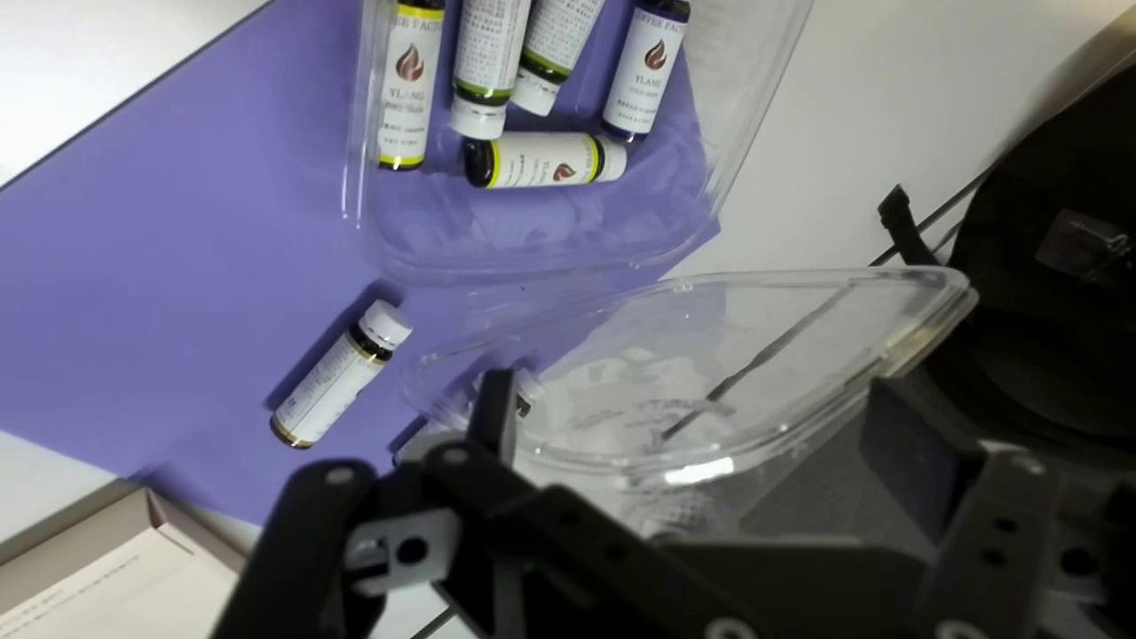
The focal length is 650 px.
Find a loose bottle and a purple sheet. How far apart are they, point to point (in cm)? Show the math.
Loose bottle: at (341, 373), depth ≈ 30.2 cm
Purple sheet: at (205, 239), depth ≈ 24.9 cm
Gap in the image plane ≈ 6.5 cm
Depth gap = 30.2 − 24.9 = 5.3 cm
Distance = √(gap in the image plane² + depth gap²) = √(6.5² + 5.3²) = 8.4 cm
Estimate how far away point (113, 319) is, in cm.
24.7
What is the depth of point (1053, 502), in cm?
10.3
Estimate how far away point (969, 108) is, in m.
0.54
